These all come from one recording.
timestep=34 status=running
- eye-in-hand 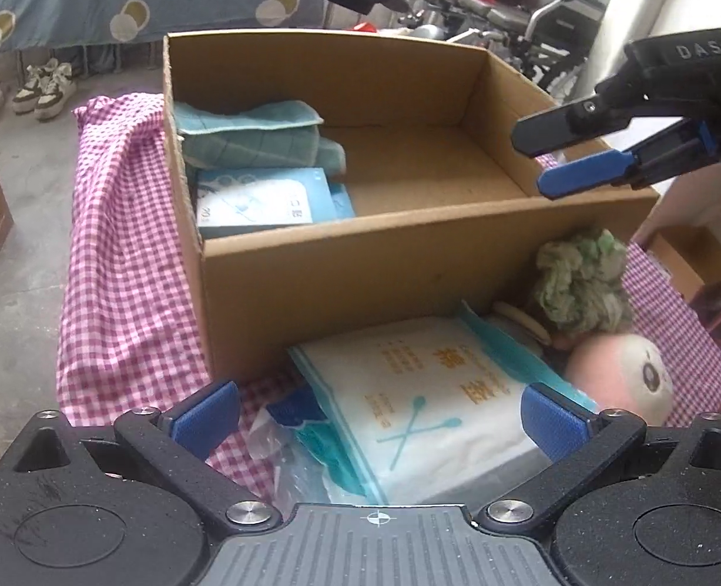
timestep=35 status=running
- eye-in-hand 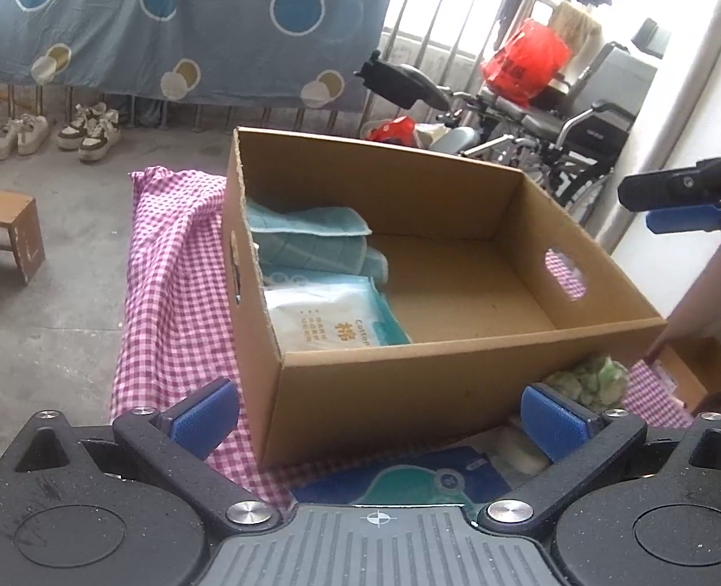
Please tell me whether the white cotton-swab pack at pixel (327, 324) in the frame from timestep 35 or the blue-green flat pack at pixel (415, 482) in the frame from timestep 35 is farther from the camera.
the white cotton-swab pack
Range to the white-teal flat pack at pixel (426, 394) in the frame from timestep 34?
8.0 in
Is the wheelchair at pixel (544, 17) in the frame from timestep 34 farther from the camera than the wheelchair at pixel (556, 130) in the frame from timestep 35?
no
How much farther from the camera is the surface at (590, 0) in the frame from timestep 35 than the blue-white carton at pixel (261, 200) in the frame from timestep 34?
33.7 in
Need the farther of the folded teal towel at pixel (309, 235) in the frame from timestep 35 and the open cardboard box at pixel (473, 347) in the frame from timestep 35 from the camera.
the folded teal towel
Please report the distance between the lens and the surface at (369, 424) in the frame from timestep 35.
10.3 in
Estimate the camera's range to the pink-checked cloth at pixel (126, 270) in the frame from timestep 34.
11.0 in
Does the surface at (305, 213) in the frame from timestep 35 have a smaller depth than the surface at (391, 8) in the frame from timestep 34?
yes
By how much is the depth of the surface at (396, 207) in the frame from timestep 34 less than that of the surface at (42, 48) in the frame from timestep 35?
28.9 in
